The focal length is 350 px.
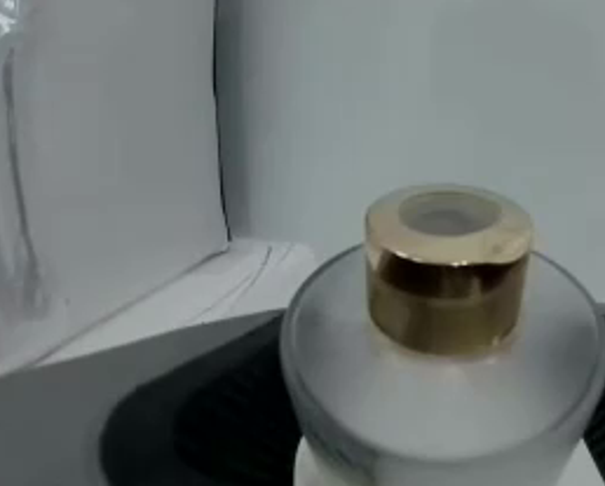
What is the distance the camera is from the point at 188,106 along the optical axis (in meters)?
0.281

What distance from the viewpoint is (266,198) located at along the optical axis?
0.400 metres

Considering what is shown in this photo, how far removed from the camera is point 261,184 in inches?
15.62

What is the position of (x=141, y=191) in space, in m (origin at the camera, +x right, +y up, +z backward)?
(-0.112, 0.031, -0.256)

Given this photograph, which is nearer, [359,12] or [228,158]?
[359,12]

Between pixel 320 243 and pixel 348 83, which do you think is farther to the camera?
pixel 320 243

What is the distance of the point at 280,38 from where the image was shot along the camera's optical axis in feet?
1.110

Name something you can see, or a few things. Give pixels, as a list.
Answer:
- frosted round bottle [442, 367]

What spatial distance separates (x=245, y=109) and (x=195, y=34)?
0.116 meters

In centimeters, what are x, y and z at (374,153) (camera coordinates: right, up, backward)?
(6.7, 8.6, -33.7)

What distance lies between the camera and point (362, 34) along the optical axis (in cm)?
30.3

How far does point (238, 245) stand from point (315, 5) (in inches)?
9.88

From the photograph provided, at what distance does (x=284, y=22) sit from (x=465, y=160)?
23.6cm

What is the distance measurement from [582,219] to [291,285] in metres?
0.286

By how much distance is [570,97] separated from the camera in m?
0.243

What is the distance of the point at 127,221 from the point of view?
0.819 ft

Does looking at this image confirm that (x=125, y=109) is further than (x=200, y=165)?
No

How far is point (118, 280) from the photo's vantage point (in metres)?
0.247
